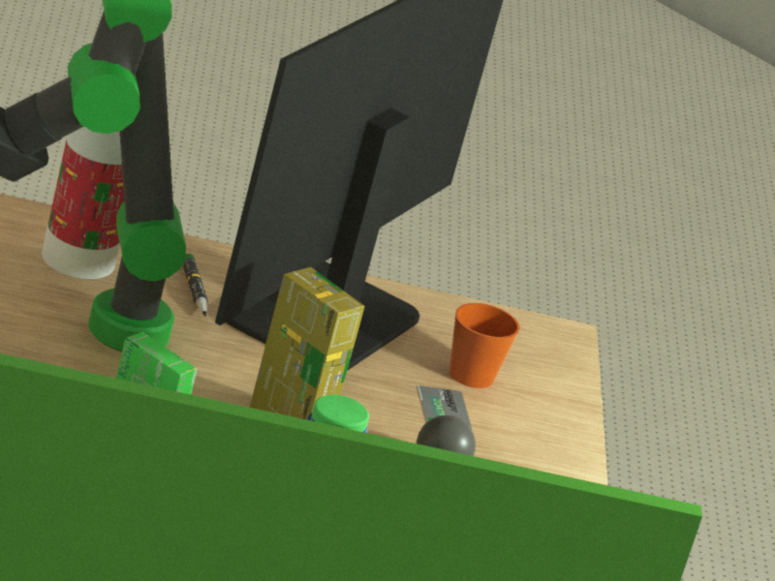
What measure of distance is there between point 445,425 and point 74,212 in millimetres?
522

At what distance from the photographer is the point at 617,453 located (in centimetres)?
546.3

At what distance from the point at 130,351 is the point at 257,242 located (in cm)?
18.4

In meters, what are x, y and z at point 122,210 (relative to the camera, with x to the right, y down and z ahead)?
(-0.300, -0.090, 3.749)

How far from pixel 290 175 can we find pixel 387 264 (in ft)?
7.159

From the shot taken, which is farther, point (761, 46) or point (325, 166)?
point (761, 46)

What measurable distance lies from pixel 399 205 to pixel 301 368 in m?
0.408

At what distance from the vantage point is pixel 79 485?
10.706 ft

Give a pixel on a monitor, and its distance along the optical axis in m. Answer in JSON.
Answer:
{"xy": [356, 156], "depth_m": 3.801}

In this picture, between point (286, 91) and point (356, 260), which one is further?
point (356, 260)

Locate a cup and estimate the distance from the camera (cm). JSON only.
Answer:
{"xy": [480, 344], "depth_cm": 384.5}

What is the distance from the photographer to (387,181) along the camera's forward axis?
151.38 inches

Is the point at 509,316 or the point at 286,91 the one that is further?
the point at 509,316

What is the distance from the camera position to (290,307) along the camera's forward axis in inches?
143.22

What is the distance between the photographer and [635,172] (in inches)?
251.95

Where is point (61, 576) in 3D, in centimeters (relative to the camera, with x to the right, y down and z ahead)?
(-32.6, 28.6, 331.6)

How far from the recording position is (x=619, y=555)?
10.791ft

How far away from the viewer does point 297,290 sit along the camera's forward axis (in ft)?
11.888

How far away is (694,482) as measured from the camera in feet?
17.850
